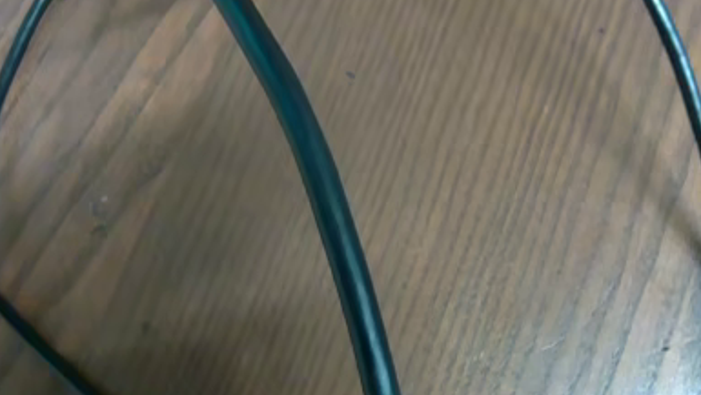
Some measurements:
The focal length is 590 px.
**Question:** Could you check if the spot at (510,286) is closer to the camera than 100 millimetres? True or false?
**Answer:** False.

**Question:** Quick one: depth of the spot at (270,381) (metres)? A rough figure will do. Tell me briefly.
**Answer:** The spot at (270,381) appears at a camera distance of 0.19 metres.

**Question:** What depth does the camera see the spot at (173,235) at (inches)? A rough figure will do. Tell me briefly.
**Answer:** The estimated depth of the spot at (173,235) from the camera is 8 inches.

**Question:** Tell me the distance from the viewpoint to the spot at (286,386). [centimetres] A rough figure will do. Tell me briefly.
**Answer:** The estimated depth of the spot at (286,386) from the camera is 18 centimetres.

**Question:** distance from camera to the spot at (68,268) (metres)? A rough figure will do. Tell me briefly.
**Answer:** The camera sees the spot at (68,268) at a depth of 0.21 metres.

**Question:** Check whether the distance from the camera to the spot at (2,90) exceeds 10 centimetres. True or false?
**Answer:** True.

